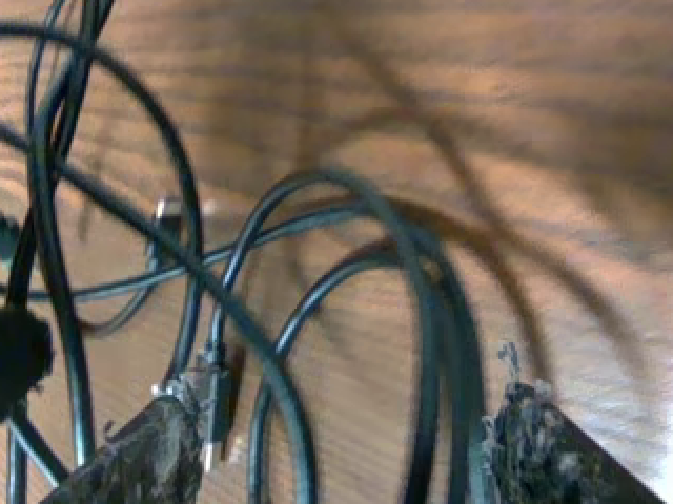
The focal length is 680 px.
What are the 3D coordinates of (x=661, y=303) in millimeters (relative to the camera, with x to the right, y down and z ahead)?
(63, 10, 134)

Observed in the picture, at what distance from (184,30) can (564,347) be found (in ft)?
0.588

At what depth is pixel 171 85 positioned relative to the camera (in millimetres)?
255

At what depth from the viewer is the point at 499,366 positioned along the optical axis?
159 millimetres

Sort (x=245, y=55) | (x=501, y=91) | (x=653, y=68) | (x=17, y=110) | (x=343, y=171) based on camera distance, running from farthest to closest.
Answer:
(x=17, y=110) → (x=245, y=55) → (x=343, y=171) → (x=501, y=91) → (x=653, y=68)

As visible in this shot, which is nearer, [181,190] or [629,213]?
[629,213]

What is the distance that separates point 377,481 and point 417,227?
6.9 cm

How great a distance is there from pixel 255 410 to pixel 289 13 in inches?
4.96

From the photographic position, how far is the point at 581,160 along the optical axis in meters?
0.144

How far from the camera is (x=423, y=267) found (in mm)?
173

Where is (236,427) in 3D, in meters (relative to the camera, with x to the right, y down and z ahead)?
(-0.033, 0.058, 0.229)

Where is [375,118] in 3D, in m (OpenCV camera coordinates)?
(0.011, -0.037, 0.184)

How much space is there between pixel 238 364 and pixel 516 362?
0.103 metres

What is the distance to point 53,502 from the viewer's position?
0.068 metres

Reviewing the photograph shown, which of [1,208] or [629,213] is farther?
[1,208]

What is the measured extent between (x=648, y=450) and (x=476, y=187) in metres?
0.066

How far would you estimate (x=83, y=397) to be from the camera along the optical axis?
6.49 inches

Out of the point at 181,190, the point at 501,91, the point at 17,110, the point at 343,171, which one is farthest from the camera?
the point at 17,110

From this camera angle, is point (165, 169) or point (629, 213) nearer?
point (629, 213)

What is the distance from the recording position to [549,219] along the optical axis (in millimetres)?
150

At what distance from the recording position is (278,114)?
8.35 inches

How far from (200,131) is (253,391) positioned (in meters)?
0.093

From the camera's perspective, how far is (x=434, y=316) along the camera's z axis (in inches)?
6.65
